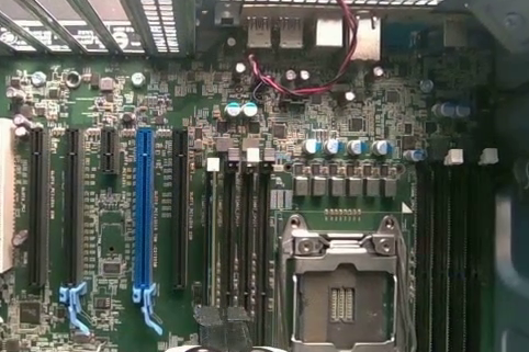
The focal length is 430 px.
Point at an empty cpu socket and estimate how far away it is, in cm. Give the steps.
Pixel: (342, 301)
Endpoints: (295, 286), (396, 289)
Apparent span = sqrt((396 - 295)^2 + (289 - 286)^2) = 101 px
Real span: about 6.0 cm
Distance = focal length * real span / apparent span = 430 * 6.0 / 101 = 25.5 cm
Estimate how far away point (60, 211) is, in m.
0.256
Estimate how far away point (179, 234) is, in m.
0.250
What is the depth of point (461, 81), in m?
0.260
